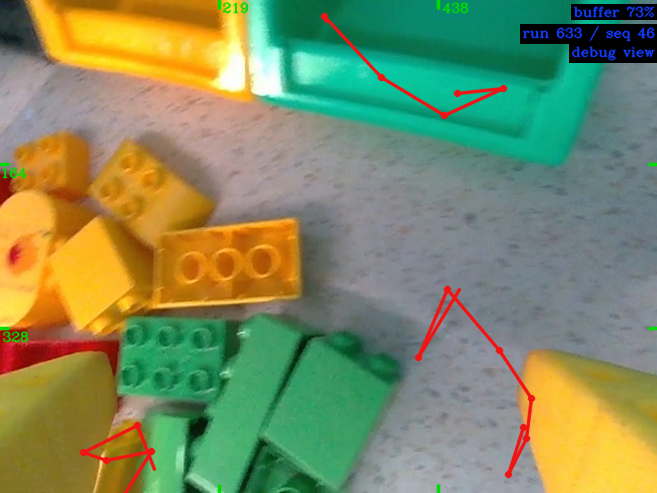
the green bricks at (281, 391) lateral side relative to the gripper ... Left.
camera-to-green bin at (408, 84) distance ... 17.8 cm.
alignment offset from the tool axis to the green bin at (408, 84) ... 3.4 cm to the right and 2.8 cm up.
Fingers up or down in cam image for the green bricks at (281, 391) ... Down.
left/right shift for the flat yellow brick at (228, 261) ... 3.4 cm to the left.
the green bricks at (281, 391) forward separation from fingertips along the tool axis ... 6.0 cm.
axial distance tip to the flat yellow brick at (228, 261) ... 10.4 cm.
